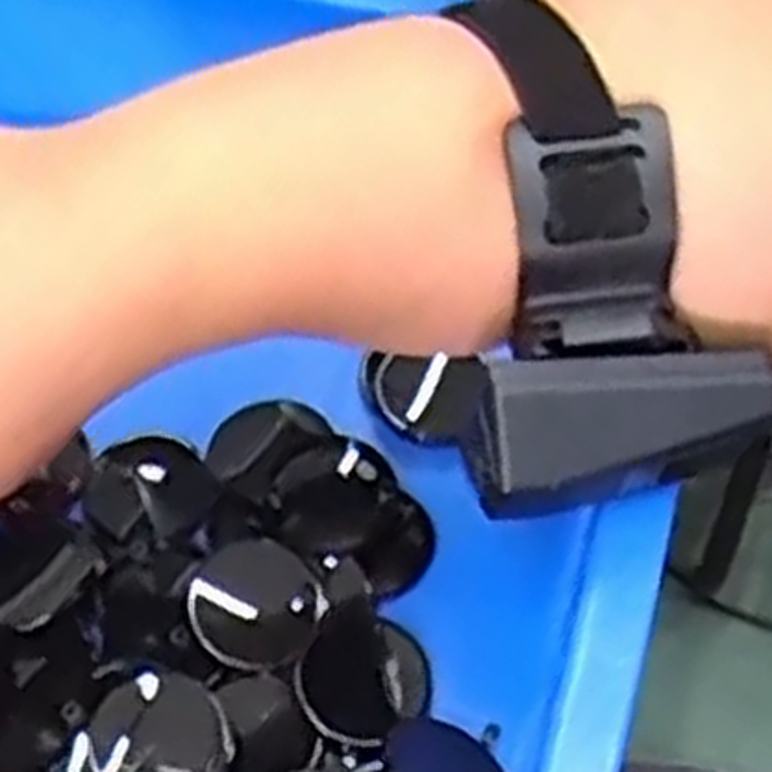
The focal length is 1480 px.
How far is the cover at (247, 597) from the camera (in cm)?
41.1
